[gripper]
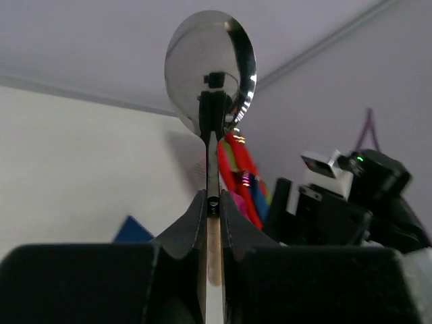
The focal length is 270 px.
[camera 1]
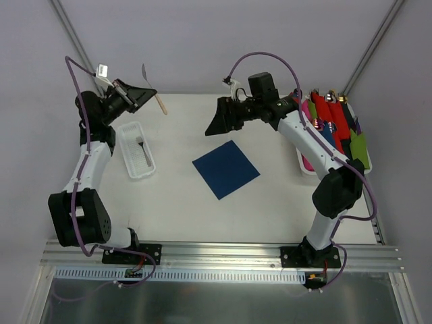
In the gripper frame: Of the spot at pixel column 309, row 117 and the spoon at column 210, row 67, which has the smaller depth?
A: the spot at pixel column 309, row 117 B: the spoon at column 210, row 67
B
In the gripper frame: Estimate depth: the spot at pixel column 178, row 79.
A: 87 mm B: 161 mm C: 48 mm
B
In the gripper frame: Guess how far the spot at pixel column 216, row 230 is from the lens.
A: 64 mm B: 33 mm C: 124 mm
C
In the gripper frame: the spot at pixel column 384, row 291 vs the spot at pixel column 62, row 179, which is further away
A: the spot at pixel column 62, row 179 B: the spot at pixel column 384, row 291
A
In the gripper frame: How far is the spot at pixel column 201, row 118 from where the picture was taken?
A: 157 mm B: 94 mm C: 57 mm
A
